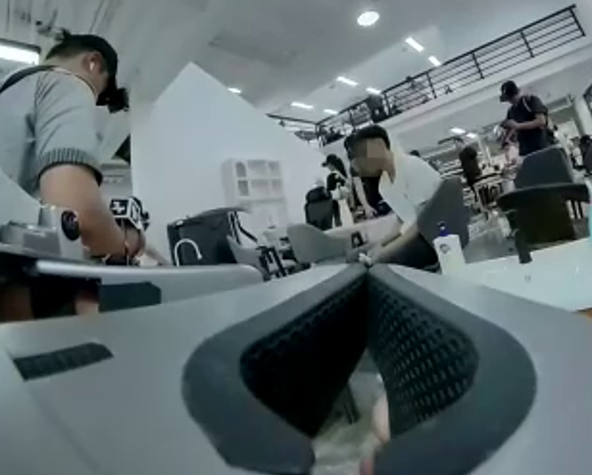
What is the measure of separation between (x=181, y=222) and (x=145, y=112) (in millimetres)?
1388

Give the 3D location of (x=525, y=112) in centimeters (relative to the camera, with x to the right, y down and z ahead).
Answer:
(213.2, -102.9, 197.0)

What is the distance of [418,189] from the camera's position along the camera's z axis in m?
1.350

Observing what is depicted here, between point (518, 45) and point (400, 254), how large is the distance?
20.802 feet

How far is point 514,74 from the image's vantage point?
4084 mm

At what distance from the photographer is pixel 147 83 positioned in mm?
2624

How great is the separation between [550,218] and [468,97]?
5.686m

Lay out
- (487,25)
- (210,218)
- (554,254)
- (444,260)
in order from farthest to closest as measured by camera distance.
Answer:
1. (487,25)
2. (210,218)
3. (444,260)
4. (554,254)

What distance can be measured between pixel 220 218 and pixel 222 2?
1.881 m

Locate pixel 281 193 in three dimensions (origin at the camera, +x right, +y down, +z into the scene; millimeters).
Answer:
(-257, -734, 5041)

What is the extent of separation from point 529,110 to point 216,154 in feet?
13.107

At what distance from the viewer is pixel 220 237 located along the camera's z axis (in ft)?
9.328

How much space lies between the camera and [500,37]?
13.496 ft

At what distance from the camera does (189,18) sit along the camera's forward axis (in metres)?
1.809

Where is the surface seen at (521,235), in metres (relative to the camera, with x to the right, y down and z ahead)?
(0.680, 0.045, 0.749)

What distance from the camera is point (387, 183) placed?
1.564 metres

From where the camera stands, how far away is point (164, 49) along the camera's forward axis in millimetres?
2165

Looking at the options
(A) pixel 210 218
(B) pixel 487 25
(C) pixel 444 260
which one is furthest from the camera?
(B) pixel 487 25

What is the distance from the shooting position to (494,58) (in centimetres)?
430.0

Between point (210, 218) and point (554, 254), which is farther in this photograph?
point (210, 218)

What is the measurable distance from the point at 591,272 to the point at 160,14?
289.4 centimetres
